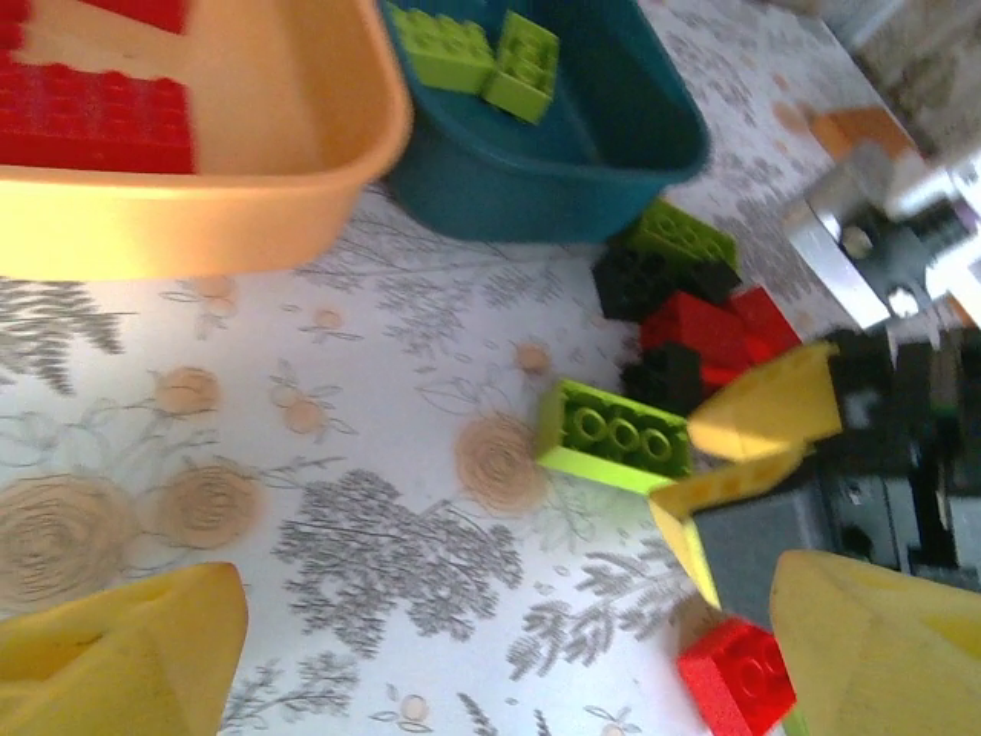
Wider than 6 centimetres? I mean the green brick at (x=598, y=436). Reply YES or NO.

NO.

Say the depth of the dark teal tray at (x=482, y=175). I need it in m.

0.231 metres.

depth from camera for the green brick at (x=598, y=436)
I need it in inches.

9.4 inches or so.

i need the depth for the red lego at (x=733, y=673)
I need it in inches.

I'd estimate 8.3 inches.

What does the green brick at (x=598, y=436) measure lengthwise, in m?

Best guess, 0.067 metres.

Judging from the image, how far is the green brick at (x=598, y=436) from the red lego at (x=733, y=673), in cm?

It's about 9.7 centimetres.

